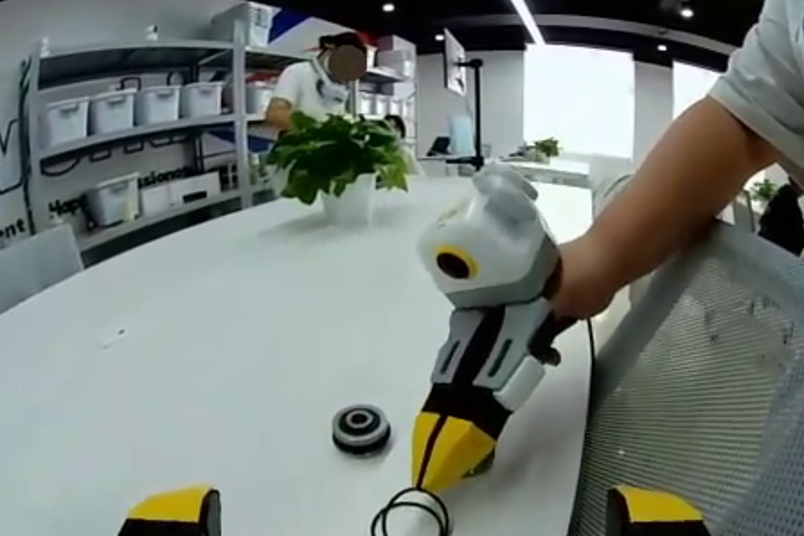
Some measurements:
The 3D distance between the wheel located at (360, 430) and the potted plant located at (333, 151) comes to 0.76 meters.
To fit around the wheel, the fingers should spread 0.04 meters.
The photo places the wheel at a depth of 0.26 meters.
